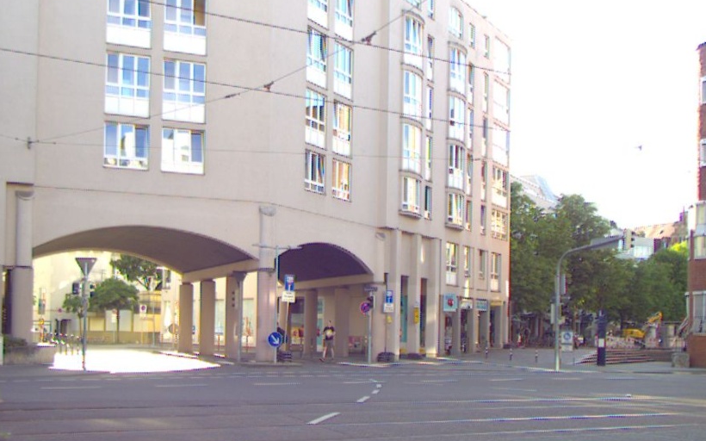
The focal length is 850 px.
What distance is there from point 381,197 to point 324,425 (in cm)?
3294

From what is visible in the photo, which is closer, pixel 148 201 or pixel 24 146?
pixel 24 146

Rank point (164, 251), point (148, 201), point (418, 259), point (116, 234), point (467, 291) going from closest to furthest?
point (148, 201), point (116, 234), point (164, 251), point (418, 259), point (467, 291)

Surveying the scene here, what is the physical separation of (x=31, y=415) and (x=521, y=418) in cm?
735

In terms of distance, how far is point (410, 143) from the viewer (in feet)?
152

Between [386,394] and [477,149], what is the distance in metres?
39.8

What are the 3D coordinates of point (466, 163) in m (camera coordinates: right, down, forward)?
(6.75, -3.25, 54.22)

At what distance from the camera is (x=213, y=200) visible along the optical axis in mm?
34843

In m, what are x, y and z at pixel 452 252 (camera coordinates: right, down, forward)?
(5.76, 1.90, 51.94)

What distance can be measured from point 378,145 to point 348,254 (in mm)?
5512

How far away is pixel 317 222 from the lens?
39.5 meters

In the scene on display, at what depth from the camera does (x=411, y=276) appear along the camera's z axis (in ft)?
153

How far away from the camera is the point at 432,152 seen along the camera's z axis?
4978 cm

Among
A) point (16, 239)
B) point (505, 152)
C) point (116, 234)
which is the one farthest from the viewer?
point (505, 152)

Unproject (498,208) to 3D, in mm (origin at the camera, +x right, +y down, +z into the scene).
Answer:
(9559, -650, 59217)

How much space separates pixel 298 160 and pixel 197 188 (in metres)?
5.57

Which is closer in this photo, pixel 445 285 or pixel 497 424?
pixel 497 424

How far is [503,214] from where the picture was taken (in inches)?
2341

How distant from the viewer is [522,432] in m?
11.2

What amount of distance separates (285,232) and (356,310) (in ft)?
52.3

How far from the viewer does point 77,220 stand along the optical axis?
3225cm

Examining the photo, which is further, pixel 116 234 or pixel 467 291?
pixel 467 291

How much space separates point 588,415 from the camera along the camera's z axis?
14.2m
